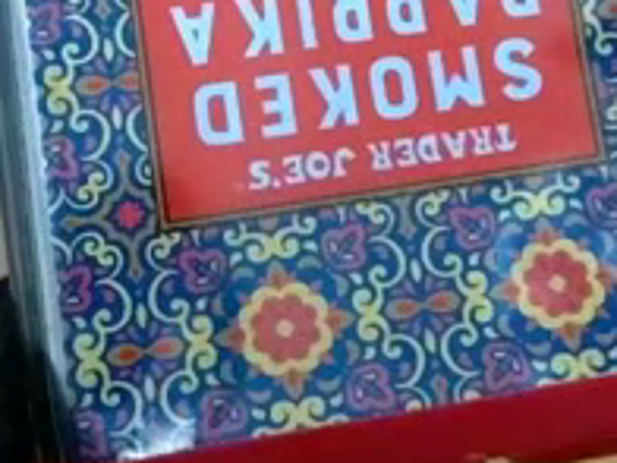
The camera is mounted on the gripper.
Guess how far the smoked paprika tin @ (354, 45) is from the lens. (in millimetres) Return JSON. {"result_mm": 87}
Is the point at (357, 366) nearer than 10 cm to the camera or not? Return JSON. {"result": true}
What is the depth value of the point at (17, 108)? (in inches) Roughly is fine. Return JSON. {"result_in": 3}
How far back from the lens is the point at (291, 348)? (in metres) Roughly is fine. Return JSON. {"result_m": 0.08}
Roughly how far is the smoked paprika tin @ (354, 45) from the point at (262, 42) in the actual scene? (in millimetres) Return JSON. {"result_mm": 8}
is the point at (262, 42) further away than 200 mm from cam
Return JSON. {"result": false}
